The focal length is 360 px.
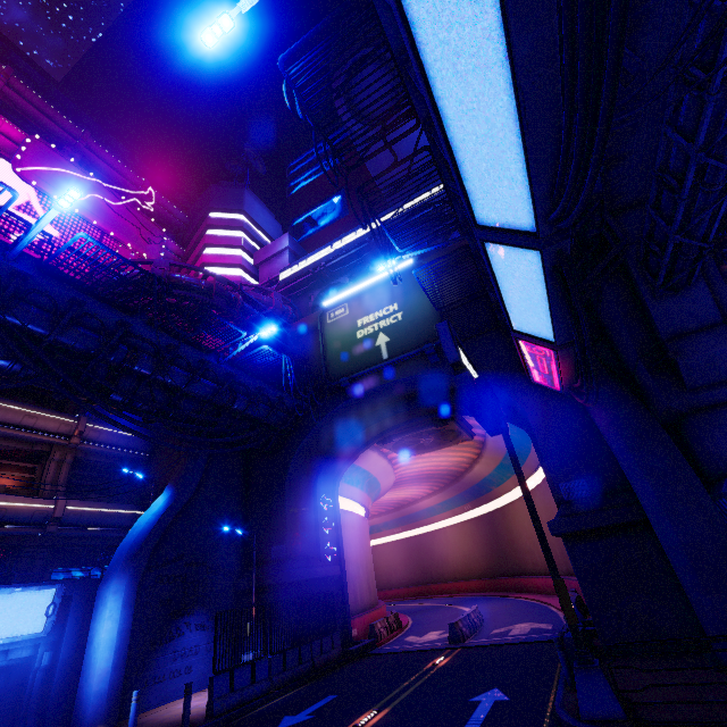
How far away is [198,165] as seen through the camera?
52.1 metres

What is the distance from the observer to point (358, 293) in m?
22.5

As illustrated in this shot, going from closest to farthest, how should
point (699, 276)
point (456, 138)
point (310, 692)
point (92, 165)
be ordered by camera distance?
point (456, 138)
point (699, 276)
point (310, 692)
point (92, 165)

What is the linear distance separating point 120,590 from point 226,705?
5825 millimetres

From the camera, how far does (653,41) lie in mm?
8352

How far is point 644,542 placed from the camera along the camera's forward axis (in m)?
11.9

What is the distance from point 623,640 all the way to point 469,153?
14.6 meters

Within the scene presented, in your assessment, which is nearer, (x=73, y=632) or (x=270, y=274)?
(x=73, y=632)

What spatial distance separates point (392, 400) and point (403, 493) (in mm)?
29951

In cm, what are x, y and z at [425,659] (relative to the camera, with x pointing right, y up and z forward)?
(264, -1262, 1550)

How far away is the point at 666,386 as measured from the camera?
1180 cm

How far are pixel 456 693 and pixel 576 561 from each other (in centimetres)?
576

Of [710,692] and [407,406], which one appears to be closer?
[710,692]

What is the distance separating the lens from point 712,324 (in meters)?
11.3

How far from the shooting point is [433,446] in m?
28.0

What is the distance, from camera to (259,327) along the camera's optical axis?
70.3 ft

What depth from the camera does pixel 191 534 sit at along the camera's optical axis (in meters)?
17.6

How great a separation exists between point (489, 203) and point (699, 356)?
9.24m

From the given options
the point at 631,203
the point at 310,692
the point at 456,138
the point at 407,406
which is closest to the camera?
the point at 456,138

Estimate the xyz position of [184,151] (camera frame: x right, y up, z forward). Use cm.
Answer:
(-2582, 3058, 5247)

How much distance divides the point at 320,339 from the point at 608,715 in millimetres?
18862

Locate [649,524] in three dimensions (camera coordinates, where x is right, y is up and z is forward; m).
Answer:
(9.47, -5.33, 12.05)
